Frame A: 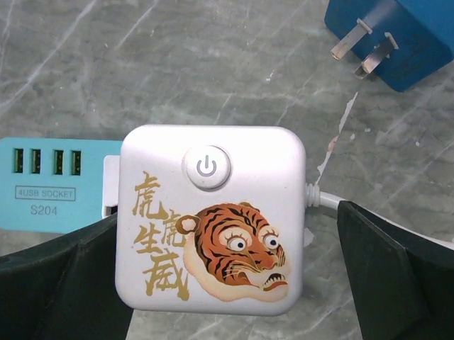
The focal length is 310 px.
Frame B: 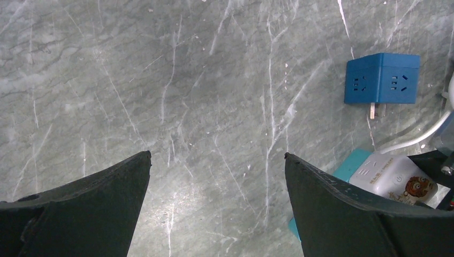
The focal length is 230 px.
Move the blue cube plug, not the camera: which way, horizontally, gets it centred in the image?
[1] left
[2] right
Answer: 1
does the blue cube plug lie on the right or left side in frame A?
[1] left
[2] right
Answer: 2
